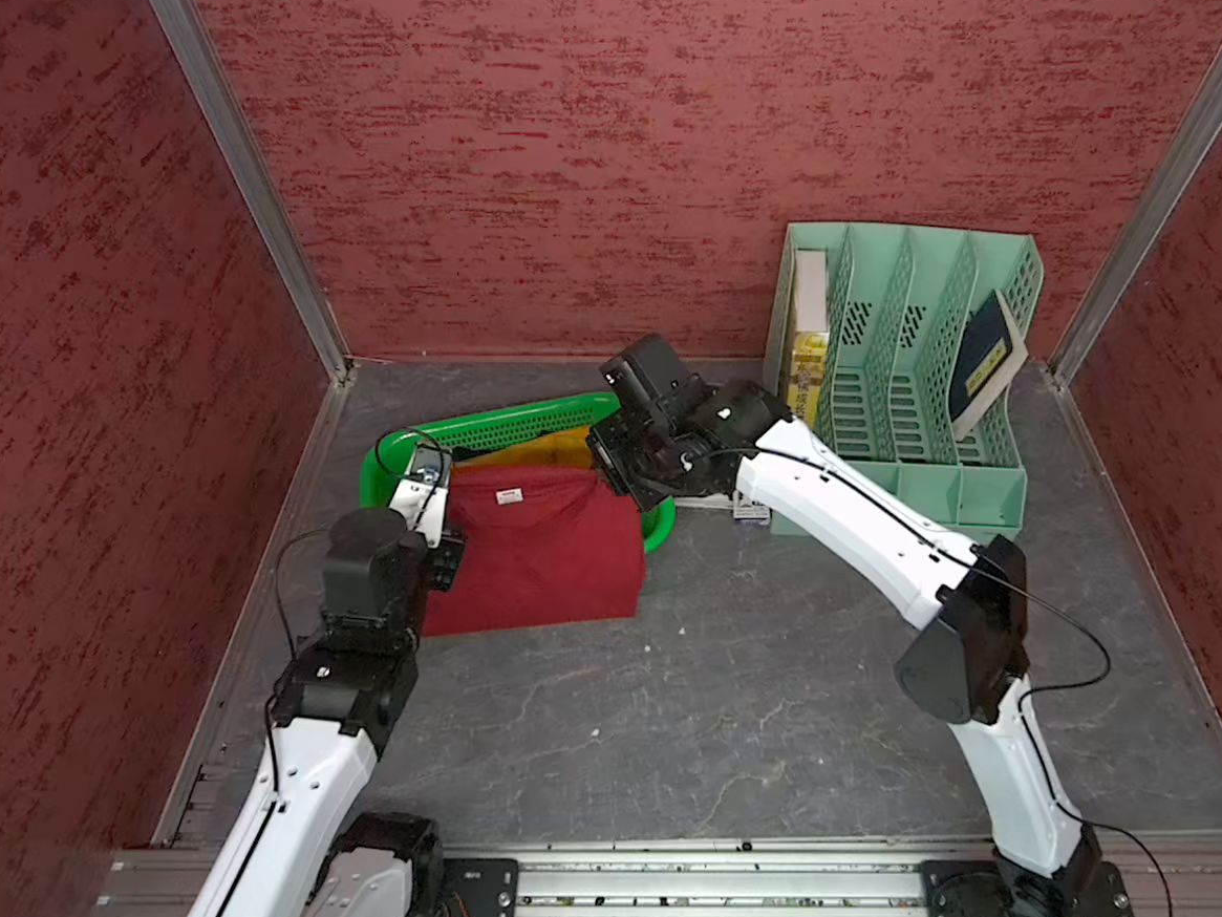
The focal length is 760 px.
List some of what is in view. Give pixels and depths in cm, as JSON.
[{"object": "dark blue book in organizer", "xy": [993, 349], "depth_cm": 104.0}]
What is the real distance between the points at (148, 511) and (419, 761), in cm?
39.8
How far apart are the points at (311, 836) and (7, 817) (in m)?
0.389
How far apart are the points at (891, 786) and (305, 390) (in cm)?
99.0
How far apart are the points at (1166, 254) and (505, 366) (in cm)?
97.1
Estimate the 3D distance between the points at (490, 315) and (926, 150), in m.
0.679
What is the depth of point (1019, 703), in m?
0.587
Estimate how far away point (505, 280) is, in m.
1.149
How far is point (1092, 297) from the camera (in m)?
1.147
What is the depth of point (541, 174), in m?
1.008
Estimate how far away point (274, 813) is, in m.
0.475
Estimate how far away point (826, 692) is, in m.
0.893
